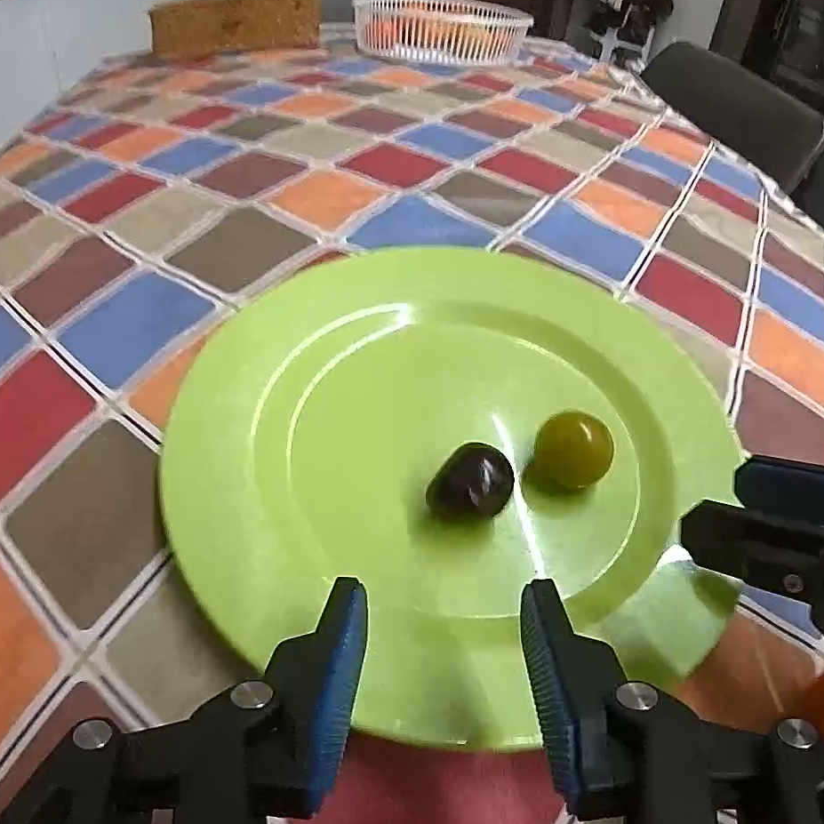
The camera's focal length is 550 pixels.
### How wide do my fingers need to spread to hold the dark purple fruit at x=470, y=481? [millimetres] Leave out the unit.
25

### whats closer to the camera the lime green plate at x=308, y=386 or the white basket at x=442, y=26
lime green plate

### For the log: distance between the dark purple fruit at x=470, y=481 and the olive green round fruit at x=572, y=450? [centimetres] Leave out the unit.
3.8

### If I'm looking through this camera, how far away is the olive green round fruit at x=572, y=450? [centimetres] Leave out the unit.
18.4

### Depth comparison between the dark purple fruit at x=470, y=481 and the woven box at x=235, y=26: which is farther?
woven box

